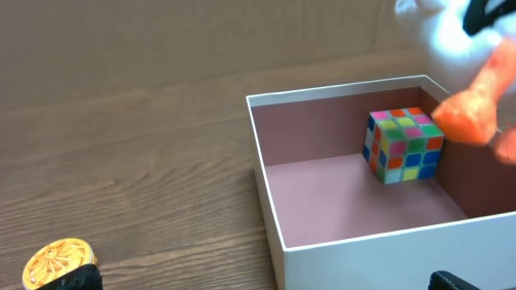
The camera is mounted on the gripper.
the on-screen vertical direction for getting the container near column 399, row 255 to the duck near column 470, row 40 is up
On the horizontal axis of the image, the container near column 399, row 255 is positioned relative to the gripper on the right.
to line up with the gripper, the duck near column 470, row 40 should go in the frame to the left.
